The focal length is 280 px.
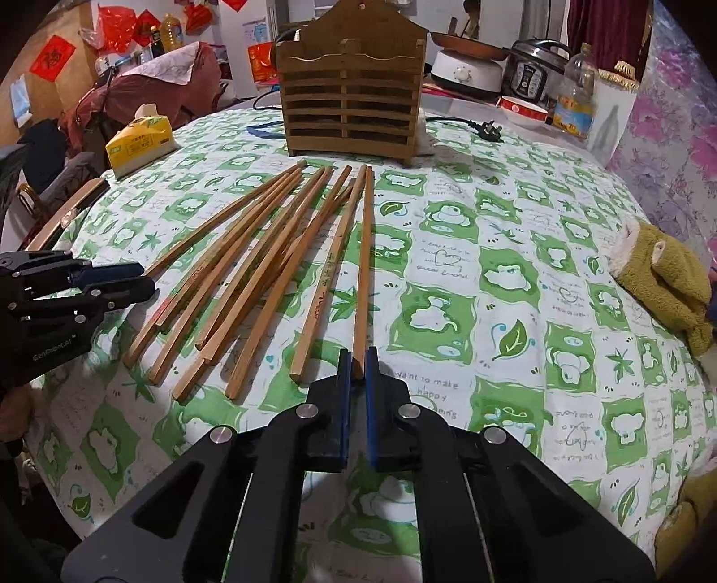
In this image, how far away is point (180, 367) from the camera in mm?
120

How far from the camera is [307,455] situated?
6.1 centimetres

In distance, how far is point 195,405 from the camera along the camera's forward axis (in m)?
0.108

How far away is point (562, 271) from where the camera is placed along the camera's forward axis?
16.7cm

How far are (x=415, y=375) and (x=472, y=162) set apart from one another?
0.264 meters

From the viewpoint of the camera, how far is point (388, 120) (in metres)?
0.240

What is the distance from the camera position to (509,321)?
14.0 cm

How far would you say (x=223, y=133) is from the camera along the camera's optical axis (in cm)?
35.8

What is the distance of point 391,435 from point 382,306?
86 millimetres

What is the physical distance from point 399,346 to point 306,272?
72mm

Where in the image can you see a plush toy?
(663, 278)

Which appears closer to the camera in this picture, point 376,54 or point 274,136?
point 376,54

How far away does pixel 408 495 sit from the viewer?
0.086 m

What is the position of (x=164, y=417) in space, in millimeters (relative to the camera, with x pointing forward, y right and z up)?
(100, -97, -65)

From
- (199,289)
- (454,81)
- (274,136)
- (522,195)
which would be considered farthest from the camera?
(454,81)

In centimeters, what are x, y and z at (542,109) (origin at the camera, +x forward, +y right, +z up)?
(46.0, 45.1, 43.7)

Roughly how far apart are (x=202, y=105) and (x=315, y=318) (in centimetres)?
221.1

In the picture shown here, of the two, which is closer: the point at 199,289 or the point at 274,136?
the point at 199,289
